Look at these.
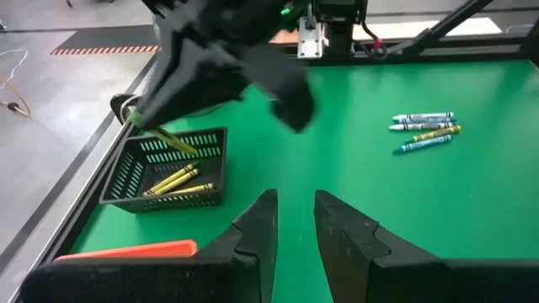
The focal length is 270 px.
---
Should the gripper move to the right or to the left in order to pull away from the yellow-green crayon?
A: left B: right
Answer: A
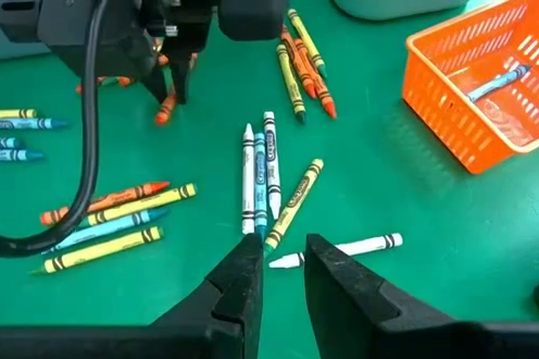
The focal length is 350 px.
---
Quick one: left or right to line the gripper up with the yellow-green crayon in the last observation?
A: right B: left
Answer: B
